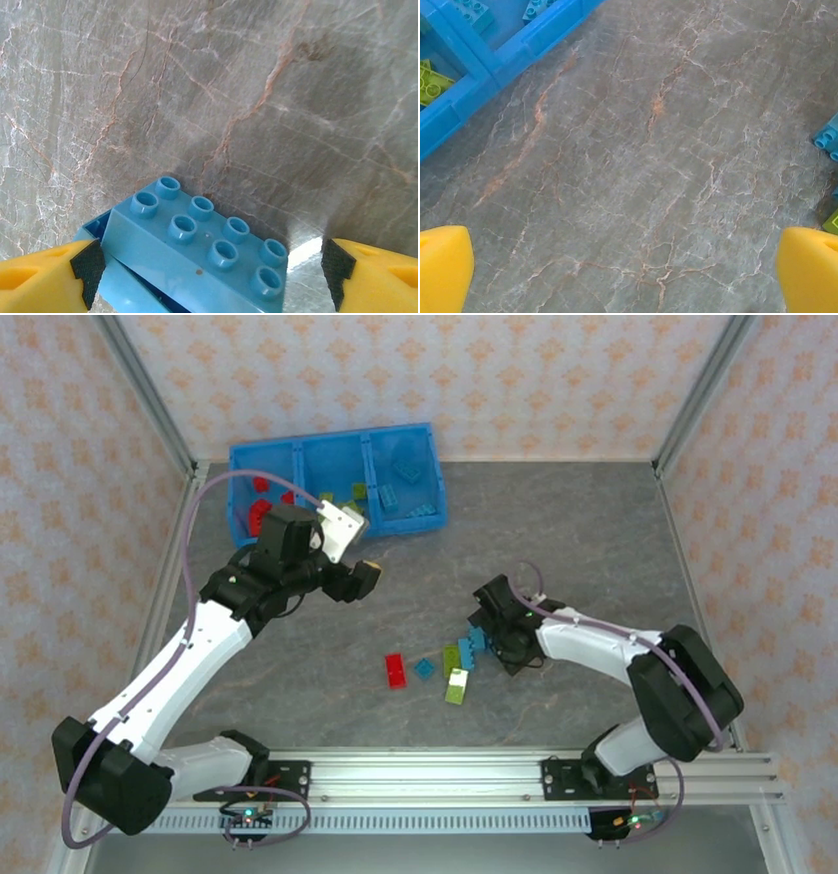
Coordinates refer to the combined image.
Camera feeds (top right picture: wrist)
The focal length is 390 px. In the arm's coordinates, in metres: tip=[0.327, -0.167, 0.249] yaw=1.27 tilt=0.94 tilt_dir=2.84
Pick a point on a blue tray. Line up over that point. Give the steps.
Blue tray: at (565, 9)
Where the gripper would land: (627, 289)
Error right in the picture ≈ -0.054 m
Error up in the picture ≈ 0.232 m
Picture right, in the arm's axes = (cos(yaw), sin(yaw)) = (cos(1.27), sin(1.27)) = (0.296, 0.955)
Picture up, in the arm's axes = (-sin(yaw), cos(yaw)) = (-0.955, 0.296)
Move = error right × picture right + error up × picture up = -0.054 × (0.296, 0.955) + 0.232 × (-0.955, 0.296) = (-0.238, 0.017) m
New position = tip + move = (0.327, -0.167) + (-0.238, 0.017) = (0.089, -0.150) m
Length of the move = √((-0.238)² + 0.017²) = 0.239 m
Lined up to begin with (within 0.02 m)? 0.239 ≥ 0.02, so no
